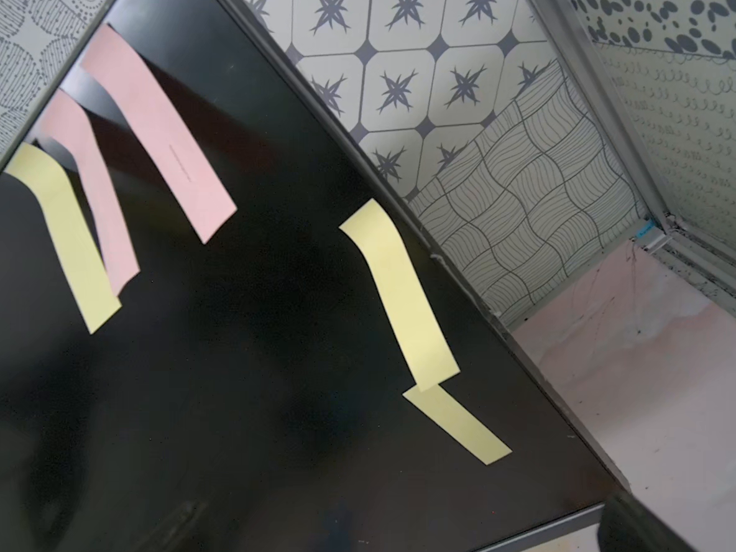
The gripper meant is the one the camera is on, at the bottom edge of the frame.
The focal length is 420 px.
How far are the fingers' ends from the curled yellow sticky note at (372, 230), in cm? about 10.7 cm
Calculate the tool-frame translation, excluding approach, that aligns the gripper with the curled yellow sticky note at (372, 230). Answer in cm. 1.4 cm left, 2.6 cm up
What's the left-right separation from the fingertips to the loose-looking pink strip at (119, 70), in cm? 10.1 cm left
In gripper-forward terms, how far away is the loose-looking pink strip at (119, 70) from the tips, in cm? about 9.9 cm
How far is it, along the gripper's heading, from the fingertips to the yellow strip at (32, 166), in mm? about 104 mm
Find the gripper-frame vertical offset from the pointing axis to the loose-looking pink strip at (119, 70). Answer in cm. 8.3 cm up
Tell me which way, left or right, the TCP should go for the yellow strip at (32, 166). left
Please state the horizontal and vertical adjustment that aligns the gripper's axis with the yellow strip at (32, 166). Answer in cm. 14.9 cm left, 5.1 cm up
